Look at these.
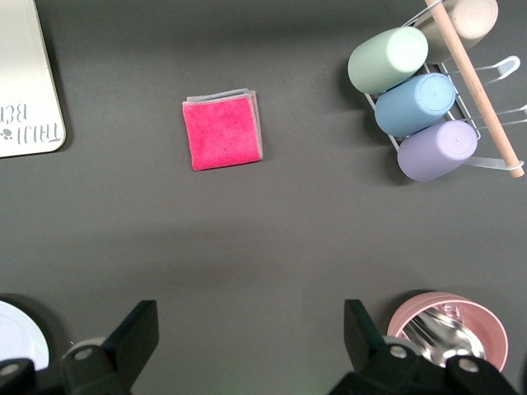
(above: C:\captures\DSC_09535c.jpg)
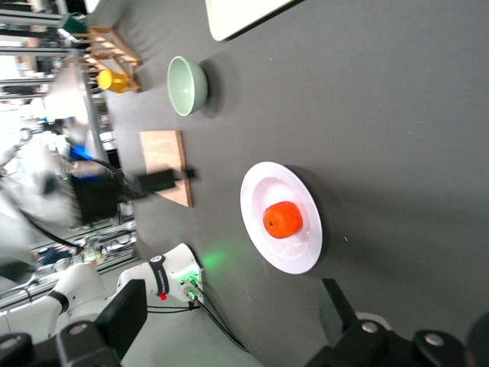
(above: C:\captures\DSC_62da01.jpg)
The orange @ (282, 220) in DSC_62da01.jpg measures 7 centimetres across.
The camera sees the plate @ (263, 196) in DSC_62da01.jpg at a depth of 61 centimetres.
